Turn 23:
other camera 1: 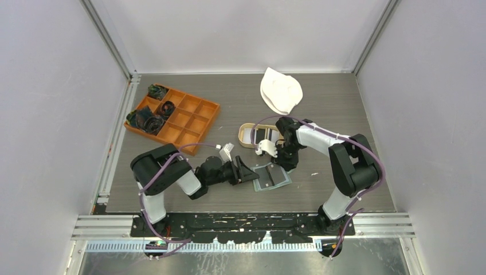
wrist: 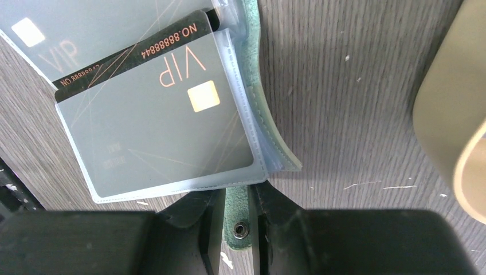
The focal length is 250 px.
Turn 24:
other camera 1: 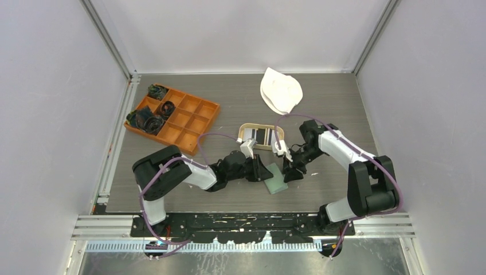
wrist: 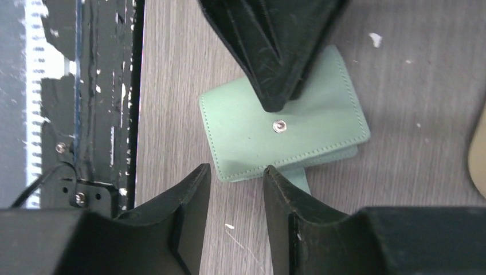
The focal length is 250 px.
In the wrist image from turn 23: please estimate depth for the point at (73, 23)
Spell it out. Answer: ten centimetres
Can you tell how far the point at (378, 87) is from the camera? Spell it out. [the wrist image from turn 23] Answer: eleven centimetres
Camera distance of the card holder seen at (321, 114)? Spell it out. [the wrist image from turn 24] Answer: sixteen centimetres
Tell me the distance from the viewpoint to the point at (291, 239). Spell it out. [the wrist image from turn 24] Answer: seven centimetres
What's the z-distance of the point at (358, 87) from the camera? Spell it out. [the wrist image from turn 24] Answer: eighteen centimetres
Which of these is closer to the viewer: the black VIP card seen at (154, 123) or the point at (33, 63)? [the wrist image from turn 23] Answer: the black VIP card seen at (154, 123)
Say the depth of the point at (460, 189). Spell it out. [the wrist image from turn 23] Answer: eight centimetres
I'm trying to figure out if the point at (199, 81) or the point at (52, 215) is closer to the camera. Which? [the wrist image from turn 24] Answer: the point at (52, 215)
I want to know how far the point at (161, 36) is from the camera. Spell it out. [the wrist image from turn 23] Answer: eight centimetres
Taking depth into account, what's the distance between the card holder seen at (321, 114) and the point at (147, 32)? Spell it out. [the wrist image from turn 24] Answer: seventeen centimetres
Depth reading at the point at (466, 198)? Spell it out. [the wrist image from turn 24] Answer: seventeen centimetres
